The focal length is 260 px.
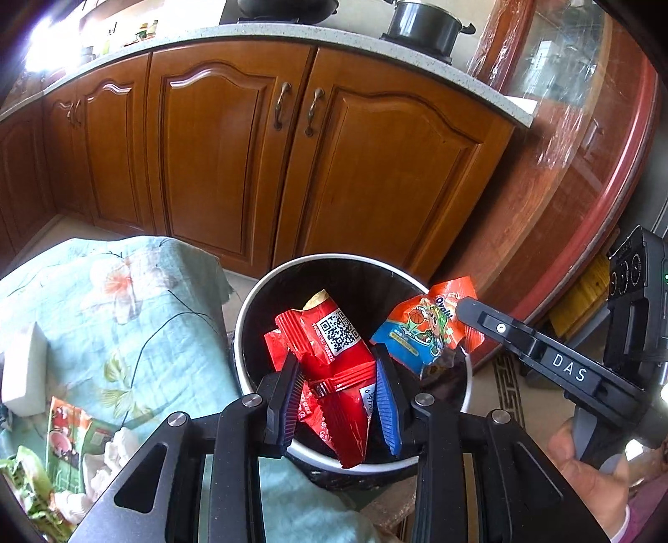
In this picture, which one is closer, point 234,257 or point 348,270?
point 348,270

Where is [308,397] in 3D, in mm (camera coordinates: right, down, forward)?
(-12, 53, 111)

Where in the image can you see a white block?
(25, 376)

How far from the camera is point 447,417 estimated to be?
0.218ft

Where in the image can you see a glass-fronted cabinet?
(585, 146)

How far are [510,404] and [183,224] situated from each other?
4.592 feet

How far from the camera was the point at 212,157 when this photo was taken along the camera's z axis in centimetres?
55.4

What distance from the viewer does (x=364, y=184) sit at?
1.823ft

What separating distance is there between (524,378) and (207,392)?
1.29 meters

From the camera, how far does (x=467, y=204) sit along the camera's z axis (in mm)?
541

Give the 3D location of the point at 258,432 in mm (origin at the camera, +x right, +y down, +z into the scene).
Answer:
(-23, 45, 66)

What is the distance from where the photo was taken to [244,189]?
60.8 cm

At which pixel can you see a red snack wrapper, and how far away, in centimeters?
[334, 334], 12.2 centimeters

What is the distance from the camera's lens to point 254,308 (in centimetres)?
19.5

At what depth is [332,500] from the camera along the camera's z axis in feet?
0.46

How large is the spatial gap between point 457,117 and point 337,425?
1.842 feet

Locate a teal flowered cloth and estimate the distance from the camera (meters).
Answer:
[125, 313], 0.174 meters

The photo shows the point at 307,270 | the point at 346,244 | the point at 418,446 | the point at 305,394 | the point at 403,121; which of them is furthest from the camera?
the point at 346,244

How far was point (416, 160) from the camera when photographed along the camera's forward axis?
498 millimetres

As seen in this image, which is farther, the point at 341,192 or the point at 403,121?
the point at 341,192

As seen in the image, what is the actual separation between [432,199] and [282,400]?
0.58 m
